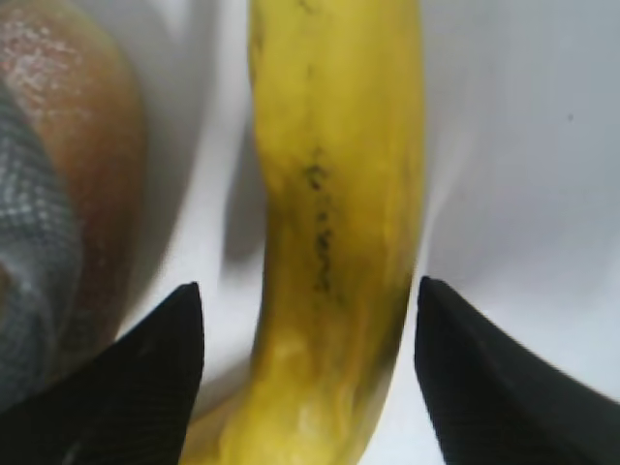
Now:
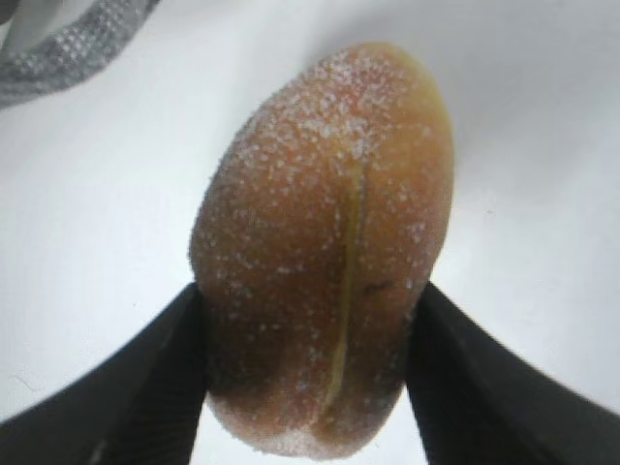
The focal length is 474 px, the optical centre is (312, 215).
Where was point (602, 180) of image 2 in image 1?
out of view
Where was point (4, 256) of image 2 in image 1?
out of view
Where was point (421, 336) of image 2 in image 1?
on the gripper
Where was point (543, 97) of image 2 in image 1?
[565, 217]
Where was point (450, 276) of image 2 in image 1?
hidden
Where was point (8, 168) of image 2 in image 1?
out of view
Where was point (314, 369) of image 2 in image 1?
moved
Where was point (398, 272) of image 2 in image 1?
moved
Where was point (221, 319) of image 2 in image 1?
moved
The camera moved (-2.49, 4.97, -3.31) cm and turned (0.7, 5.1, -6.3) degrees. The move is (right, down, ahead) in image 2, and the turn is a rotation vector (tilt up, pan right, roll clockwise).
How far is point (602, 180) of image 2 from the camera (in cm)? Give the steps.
Same point in image 1: out of view, so can't triangulate
Depth ≈ 17.2 cm
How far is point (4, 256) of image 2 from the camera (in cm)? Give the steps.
Same point in image 1: out of view, so can't triangulate
Depth ≈ 21.7 cm
